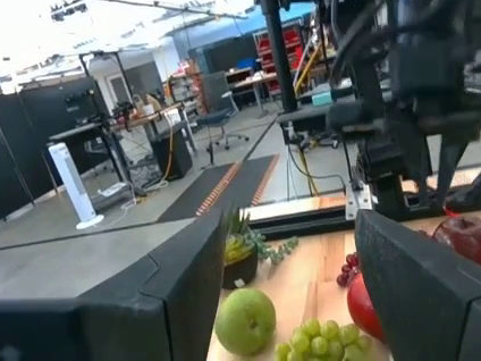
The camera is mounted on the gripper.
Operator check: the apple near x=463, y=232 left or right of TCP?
Right.

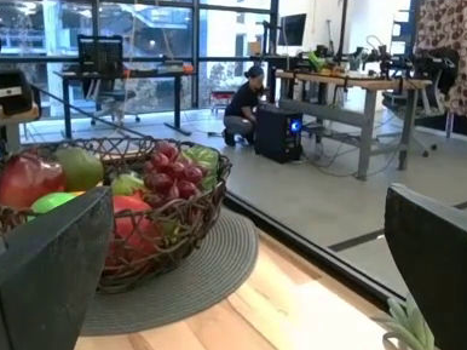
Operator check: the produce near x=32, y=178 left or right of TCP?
Left.

